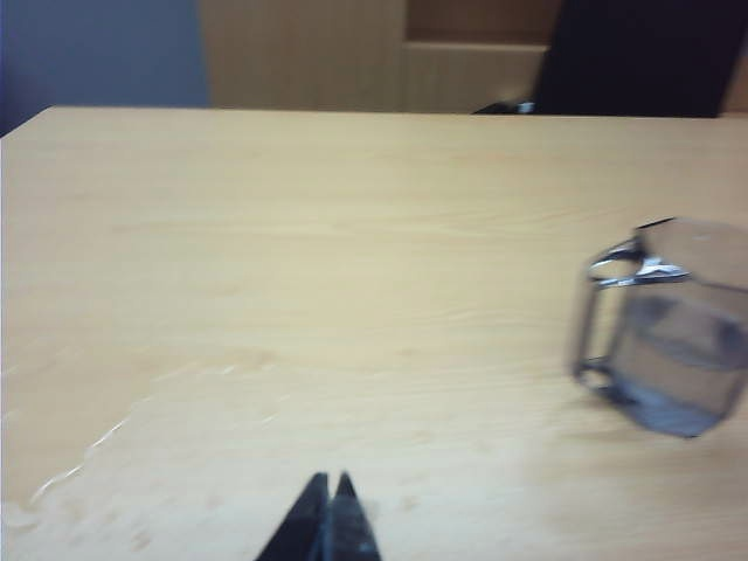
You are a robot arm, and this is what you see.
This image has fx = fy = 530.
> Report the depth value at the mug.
The mug sits 0.264 meters from the camera.
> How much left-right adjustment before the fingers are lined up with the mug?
Measured sideways from the fingers, the position of the mug is 0.151 meters right.
